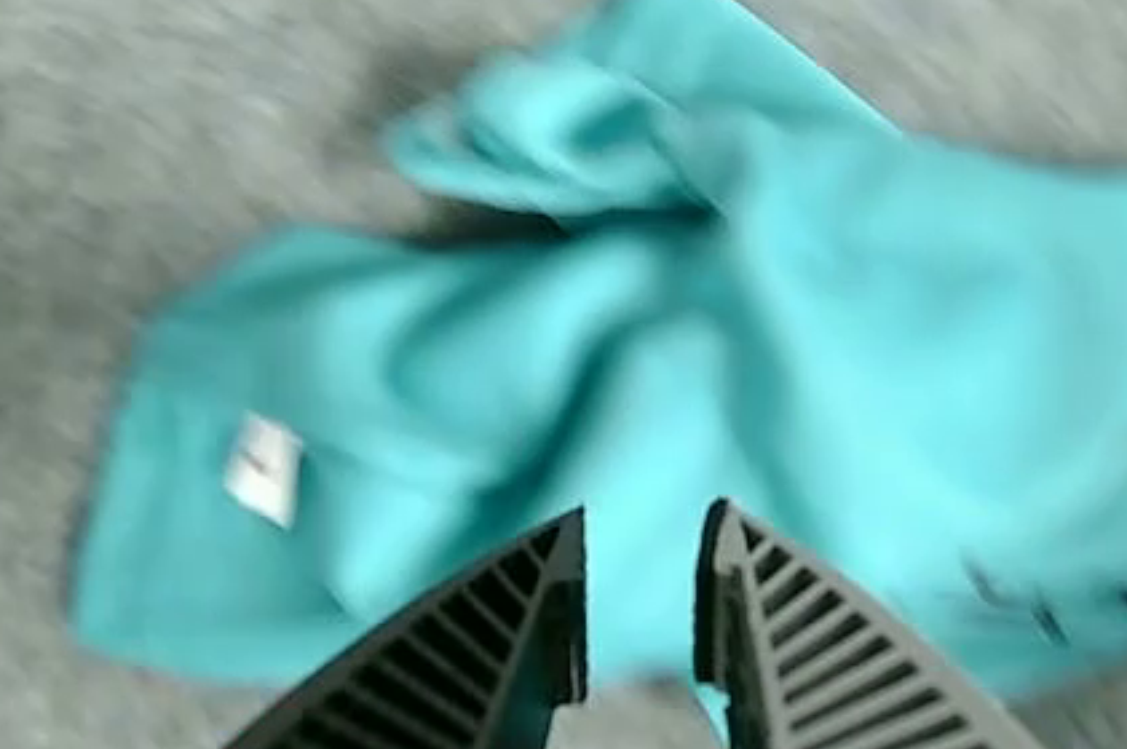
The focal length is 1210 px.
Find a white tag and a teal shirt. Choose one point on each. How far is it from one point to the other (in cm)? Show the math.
White tag: at (261, 480), depth ~ 22.0 cm
Teal shirt: at (1093, 418), depth ~ 21.4 cm
Gap in the image plane ~ 14.9 cm
Depth gap = 22.0 - 21.4 = 0.6 cm
Total distance = sqrt(gap in the image plane**2 + depth gap**2) = sqrt(14.9**2 + 0.6**2) = 14.9 cm
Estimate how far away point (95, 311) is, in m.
0.23
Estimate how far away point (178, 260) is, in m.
0.23
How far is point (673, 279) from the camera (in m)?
0.22
